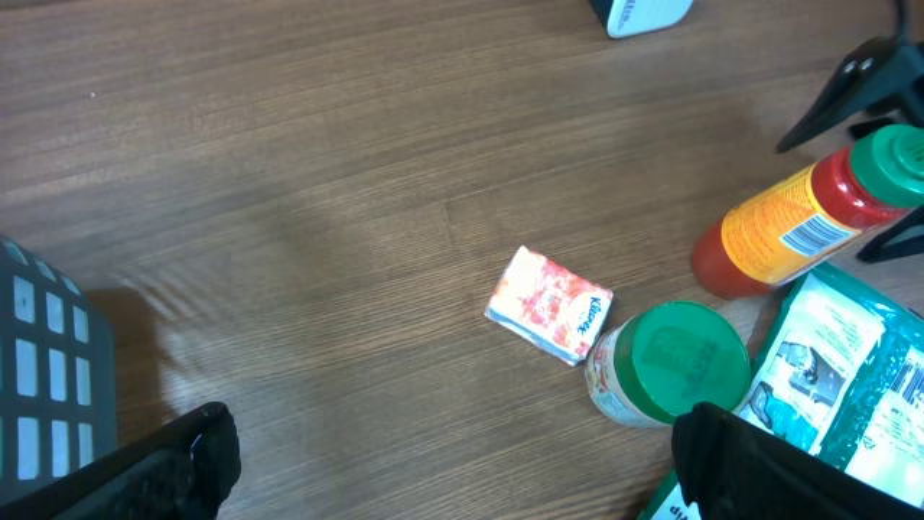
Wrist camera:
Is the small red-and-white tissue packet on the gripper's line, within 5 cm? Return a boolean. False
gripper pushed 40 cm where it points... still short of the small red-and-white tissue packet? Return a boolean. False
how far to the printed label @ (781, 233) from the fingertips 26.9 cm.
